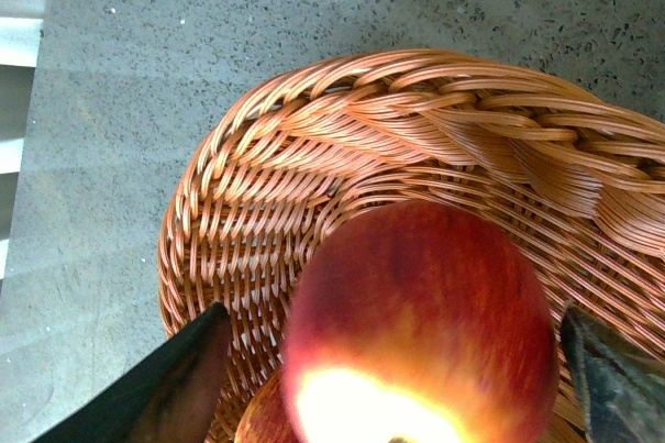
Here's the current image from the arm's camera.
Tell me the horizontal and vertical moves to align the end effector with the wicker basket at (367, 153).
Left 0.1 in; up 0.2 in

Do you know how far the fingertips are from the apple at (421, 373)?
0.7 in

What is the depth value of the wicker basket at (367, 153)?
7.2 in

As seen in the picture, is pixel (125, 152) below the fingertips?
No

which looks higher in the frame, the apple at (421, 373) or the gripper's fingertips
The gripper's fingertips

